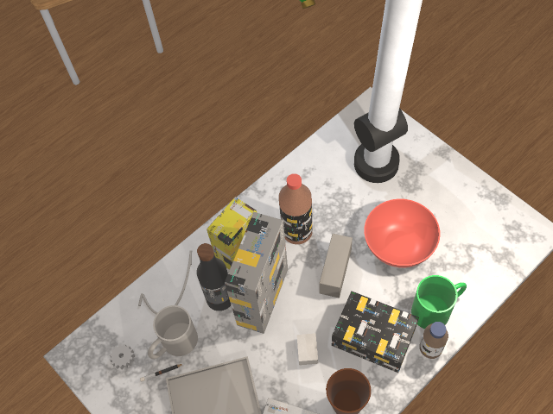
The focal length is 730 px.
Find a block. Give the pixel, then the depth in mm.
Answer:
(307, 349), 1475 mm

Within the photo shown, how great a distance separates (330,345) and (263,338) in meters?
0.14

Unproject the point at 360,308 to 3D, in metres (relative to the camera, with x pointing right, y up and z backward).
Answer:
(0.171, -0.206, -1.471)

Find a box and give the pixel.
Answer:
(230,230)

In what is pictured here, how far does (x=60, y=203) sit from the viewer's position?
282.4 cm

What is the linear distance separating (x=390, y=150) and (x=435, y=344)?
462 millimetres

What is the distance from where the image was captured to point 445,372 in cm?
241.1

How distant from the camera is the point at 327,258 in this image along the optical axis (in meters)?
1.54

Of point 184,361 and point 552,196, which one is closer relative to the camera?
point 184,361

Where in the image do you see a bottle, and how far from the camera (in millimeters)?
[212,278], 1424 millimeters

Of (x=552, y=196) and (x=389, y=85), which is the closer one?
(x=389, y=85)

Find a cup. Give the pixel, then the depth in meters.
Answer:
(348,391), 1.450 meters

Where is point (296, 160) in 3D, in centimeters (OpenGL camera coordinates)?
(4.8, 11.0, -173.5)

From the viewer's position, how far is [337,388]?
4.702 feet

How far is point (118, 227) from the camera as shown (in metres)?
2.76

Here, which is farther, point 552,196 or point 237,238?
point 552,196

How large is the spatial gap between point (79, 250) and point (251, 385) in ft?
4.70

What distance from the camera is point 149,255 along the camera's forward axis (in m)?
2.69

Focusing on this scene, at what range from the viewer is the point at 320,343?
1506 mm

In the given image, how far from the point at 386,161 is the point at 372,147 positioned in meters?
0.11

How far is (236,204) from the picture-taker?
1.51 metres
